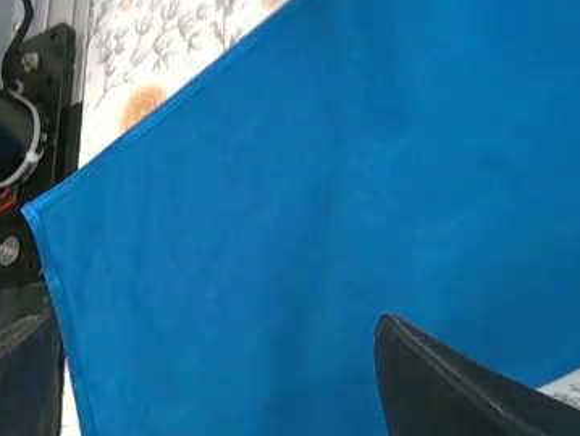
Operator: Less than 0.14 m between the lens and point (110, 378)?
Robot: Nope.
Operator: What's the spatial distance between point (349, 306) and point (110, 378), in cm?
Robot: I get 14.6 cm.
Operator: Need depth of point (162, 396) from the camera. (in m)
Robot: Point (162, 396) sits about 0.323 m away.
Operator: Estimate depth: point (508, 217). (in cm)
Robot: Close to 27.1 cm.
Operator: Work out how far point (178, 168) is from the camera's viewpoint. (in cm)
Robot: Point (178, 168) sits about 36.9 cm away.
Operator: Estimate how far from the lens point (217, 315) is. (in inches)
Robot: Roughly 12.7 in from the viewpoint.
